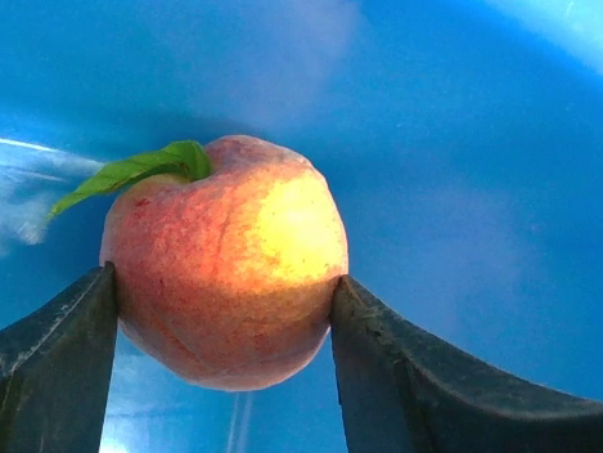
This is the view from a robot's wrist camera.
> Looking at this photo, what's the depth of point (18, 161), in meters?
The camera is 0.155 m from point (18, 161).
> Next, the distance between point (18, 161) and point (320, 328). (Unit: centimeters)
approx 9.9 cm
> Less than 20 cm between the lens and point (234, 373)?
Yes.
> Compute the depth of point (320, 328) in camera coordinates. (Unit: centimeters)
Its depth is about 14.2 cm.
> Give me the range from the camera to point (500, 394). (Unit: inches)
The depth is 3.0 in.
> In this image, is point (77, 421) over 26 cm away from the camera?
No.
